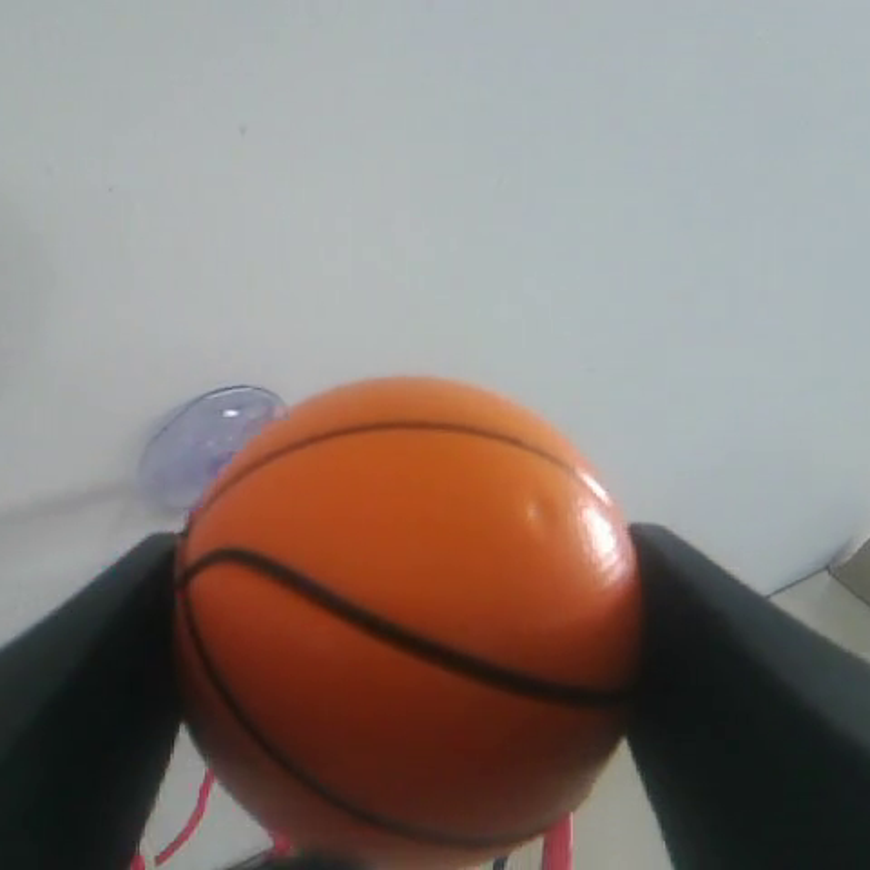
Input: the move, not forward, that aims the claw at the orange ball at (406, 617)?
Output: left: 0.1 cm and up: 1.6 cm
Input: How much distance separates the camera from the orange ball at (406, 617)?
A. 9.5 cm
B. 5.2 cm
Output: A
